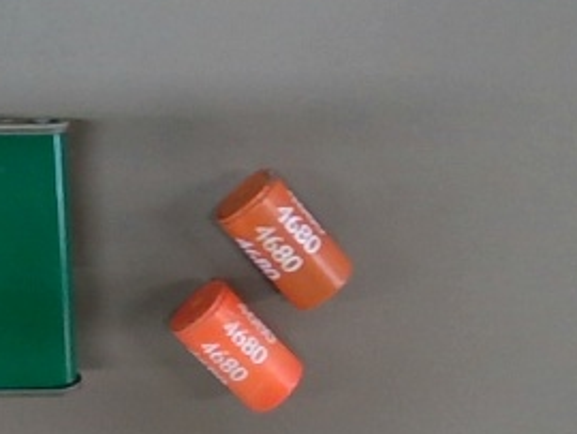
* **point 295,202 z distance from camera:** 50.6cm.
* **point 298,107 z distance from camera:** 51.6cm.
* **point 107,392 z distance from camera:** 54.9cm.
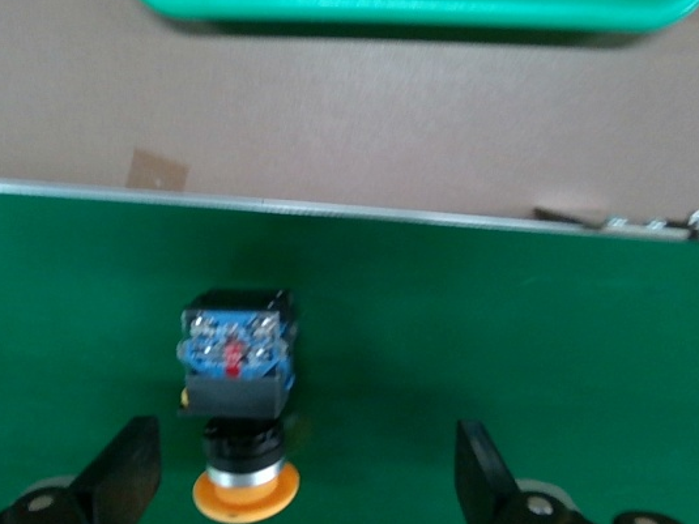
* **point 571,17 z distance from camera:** 20.8cm.
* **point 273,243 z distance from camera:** 18.7cm.
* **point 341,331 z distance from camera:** 19.4cm.
